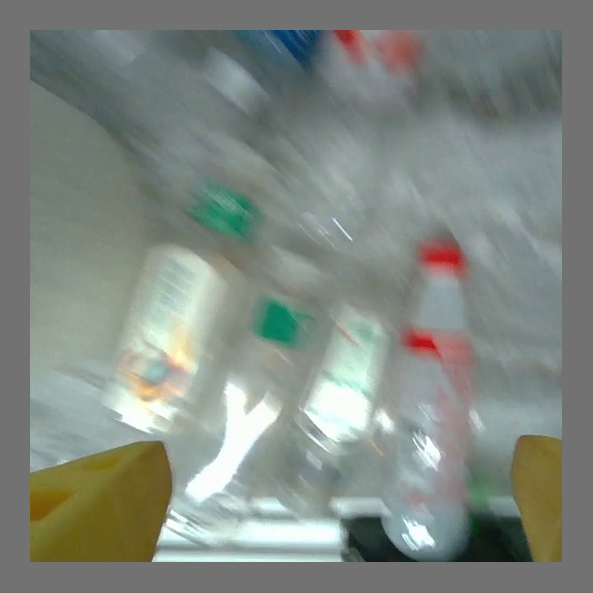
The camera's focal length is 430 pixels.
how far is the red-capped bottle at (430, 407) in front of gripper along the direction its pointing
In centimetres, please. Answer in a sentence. The approach depth from the fingertips to the red-capped bottle at (430, 407) is about 19.1 cm.
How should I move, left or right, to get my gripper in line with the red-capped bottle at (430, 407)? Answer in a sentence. The side of the gripper that the red-capped bottle at (430, 407) is on is the right.
